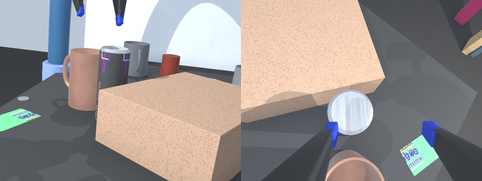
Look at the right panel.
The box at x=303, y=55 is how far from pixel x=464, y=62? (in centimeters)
164.6

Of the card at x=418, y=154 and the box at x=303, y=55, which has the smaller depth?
box

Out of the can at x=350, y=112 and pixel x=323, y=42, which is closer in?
can at x=350, y=112

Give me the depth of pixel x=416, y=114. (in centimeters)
31.8

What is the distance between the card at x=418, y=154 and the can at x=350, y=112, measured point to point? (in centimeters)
21.0

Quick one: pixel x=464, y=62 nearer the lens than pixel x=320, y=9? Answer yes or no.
No.

